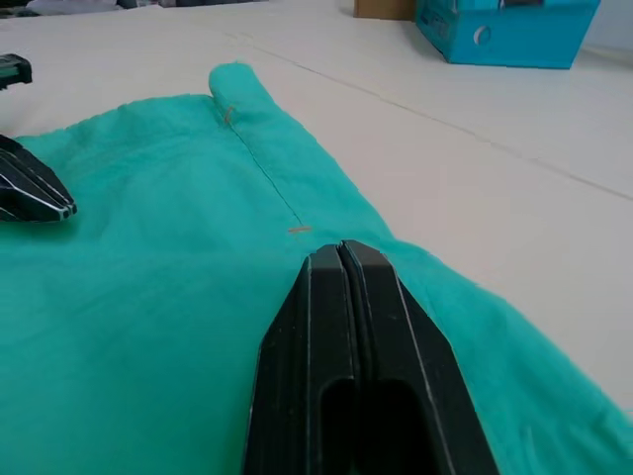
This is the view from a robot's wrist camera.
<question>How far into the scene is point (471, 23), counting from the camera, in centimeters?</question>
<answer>Estimated at 37.6 cm.</answer>
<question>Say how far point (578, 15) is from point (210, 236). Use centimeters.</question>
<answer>About 43.8 cm.</answer>
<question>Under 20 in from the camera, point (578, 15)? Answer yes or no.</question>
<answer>yes</answer>
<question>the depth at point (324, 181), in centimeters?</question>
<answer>I'd say 15.1 cm.</answer>
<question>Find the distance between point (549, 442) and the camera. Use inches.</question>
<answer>About 2.8 in.</answer>
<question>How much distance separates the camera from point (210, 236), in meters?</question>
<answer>0.126 m, roughly.</answer>
